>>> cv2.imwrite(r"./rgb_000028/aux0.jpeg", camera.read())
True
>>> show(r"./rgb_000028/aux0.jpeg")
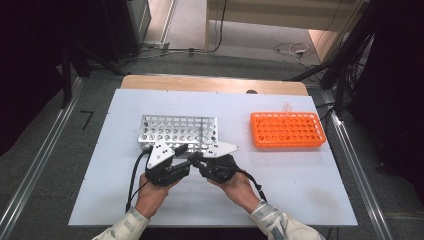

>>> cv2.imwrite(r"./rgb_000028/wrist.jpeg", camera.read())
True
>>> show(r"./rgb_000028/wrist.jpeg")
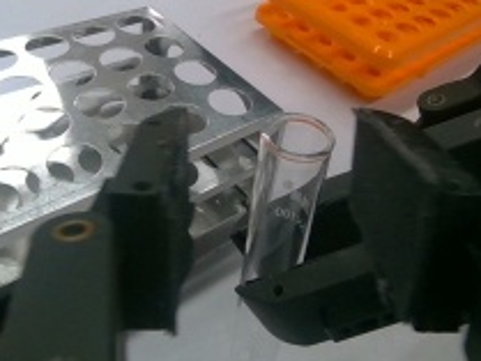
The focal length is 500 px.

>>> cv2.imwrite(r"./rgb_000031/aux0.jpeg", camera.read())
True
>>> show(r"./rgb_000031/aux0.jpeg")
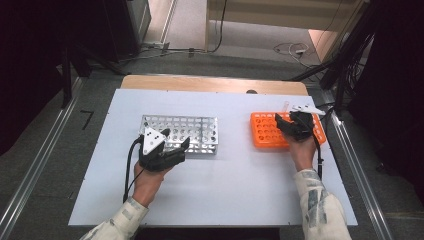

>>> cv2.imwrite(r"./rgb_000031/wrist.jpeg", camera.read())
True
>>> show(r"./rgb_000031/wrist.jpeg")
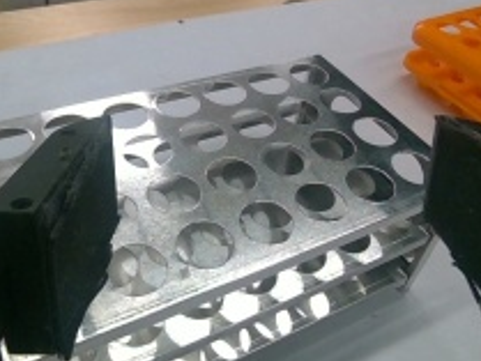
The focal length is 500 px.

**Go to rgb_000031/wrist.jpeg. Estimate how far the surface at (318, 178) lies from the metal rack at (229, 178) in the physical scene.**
About 0.03 m.

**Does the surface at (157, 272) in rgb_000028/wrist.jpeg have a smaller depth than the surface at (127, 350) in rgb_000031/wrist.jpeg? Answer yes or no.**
Yes.

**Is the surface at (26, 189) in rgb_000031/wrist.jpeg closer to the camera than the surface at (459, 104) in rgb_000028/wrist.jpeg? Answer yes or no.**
Yes.

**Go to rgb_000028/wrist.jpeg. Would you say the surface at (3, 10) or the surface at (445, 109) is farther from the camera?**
The surface at (3, 10).

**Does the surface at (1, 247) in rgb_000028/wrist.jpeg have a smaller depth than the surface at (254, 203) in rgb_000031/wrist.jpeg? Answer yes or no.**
Yes.

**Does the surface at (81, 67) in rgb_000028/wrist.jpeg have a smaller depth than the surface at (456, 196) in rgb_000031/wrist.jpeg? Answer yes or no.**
No.

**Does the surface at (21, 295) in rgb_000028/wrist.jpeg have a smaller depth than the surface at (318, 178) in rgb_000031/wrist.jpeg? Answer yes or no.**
Yes.

